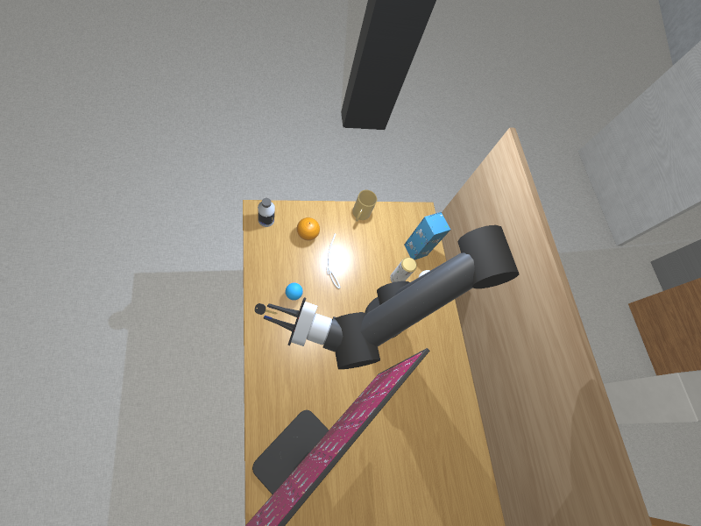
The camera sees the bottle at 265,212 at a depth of 1.29 metres.
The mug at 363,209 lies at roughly 1.38 metres from the camera.
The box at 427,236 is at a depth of 1.29 metres.
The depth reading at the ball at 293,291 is 1.24 metres.
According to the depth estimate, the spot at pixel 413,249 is 1.40 metres from the camera.
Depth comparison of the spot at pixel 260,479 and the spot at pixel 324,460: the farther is the spot at pixel 260,479.
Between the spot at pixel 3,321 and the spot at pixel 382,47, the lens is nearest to the spot at pixel 3,321.
